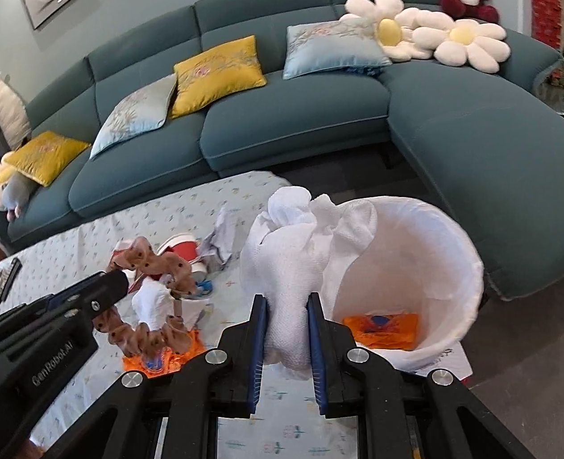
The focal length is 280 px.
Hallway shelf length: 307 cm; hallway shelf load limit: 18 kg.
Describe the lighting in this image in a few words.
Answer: Soft, fairly even indoor light
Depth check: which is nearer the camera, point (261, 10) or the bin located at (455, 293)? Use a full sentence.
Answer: Checking point (261, 10) against the bin located at (455, 293), the one with less depth is the bin located at (455, 293).
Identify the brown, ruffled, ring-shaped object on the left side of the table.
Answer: It looks like a brown fabric hair scrunchie.
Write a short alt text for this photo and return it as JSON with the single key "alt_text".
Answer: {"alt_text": "A black robotic gripper holds a crumpled white cloth over a cluttered table, with a teal sofa behind."}
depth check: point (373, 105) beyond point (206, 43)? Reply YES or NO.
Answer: NO
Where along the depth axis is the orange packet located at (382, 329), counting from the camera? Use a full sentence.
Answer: In camera coordinates, the orange packet located at (382, 329) has a depth of 468 millimetres.
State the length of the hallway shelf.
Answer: The hallway shelf is 307 cm long.
